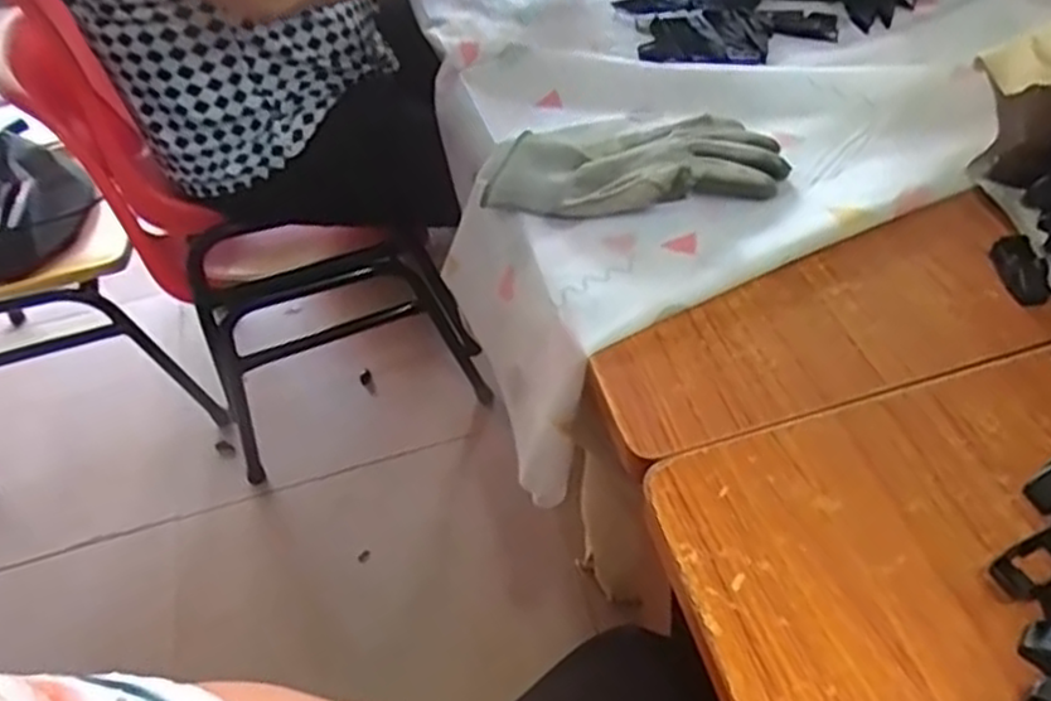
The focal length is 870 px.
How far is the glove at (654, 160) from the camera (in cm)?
64.7
